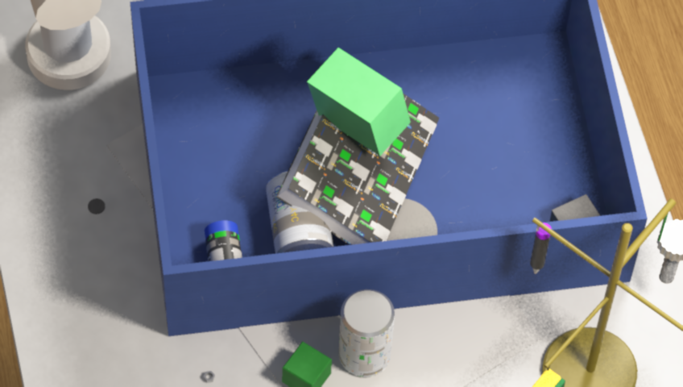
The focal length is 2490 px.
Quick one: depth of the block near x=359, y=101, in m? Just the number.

3.12

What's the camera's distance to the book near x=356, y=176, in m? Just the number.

3.19

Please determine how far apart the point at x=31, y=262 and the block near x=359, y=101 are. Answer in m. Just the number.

0.48

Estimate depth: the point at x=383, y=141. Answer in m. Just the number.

3.16

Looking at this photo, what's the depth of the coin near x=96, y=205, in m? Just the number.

3.25

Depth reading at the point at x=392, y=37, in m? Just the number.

3.35

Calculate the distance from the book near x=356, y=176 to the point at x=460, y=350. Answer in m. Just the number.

0.26

